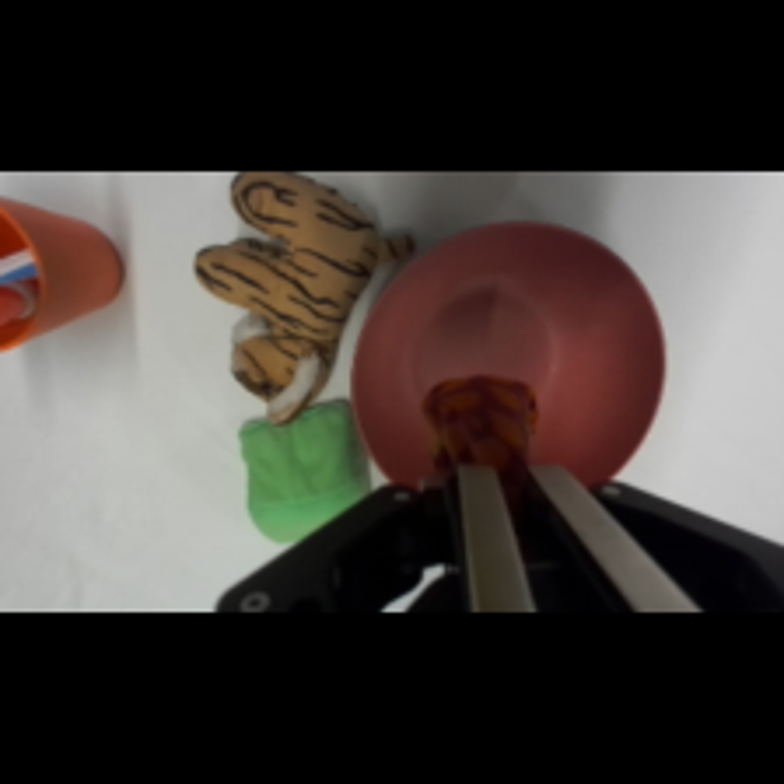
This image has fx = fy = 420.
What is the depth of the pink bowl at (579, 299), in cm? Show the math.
Real size ≈ 17.1 cm
Opposite edges: (355, 355), (663, 355)
Size in pixels = 663 − 355 = 308 px
Distance = focal length × real size ÷ size in pixels = 420 × 17.1 ÷ 308 = 23.3 cm
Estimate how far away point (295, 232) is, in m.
0.21
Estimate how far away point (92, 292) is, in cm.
24.3
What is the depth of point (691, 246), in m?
0.27
